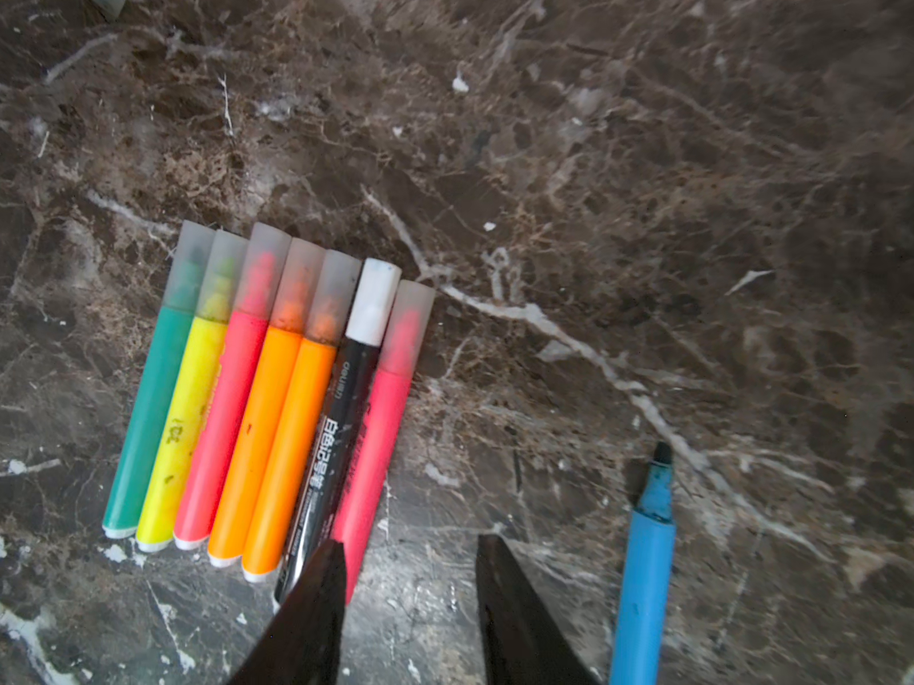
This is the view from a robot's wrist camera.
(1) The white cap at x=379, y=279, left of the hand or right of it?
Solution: I'd say left.
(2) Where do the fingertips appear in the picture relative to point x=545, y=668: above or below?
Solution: In the picture, the fingertips are above point x=545, y=668.
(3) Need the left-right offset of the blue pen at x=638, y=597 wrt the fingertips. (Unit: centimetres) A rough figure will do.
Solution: Close to 9 centimetres right.
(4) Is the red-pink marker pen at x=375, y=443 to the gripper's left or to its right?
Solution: I'm going with left.
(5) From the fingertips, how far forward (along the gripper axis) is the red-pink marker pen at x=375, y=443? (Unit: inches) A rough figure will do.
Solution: Roughly 2 inches ahead of the tips.
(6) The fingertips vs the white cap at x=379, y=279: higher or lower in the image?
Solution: In the image, the fingertips appear lower than the white cap at x=379, y=279.
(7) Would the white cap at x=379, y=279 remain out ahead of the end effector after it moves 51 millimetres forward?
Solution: yes
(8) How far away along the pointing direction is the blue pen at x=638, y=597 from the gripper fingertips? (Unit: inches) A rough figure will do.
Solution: 1 inch or so.
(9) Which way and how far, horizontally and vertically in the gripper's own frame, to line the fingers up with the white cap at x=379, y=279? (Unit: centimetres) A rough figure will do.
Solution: You'd move 1 centimetre left and 4 centimetres up.
